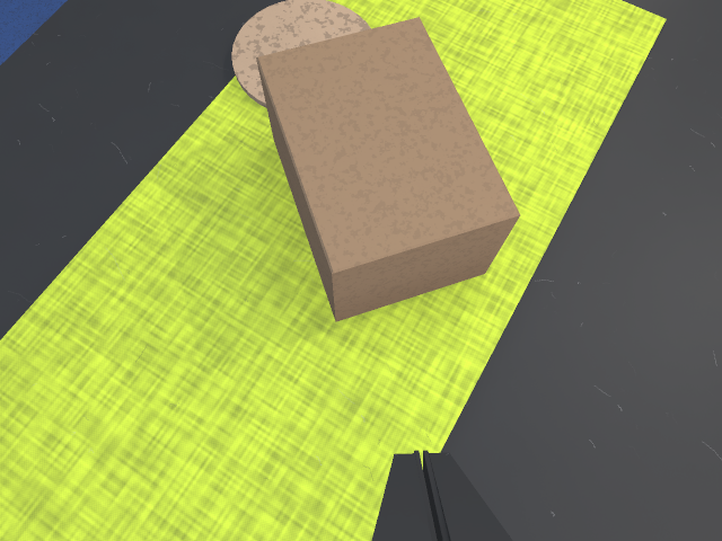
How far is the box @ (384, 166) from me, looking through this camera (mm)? 226 millimetres
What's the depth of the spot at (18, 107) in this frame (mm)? 314 millimetres
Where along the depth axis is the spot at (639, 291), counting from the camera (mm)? 278 millimetres
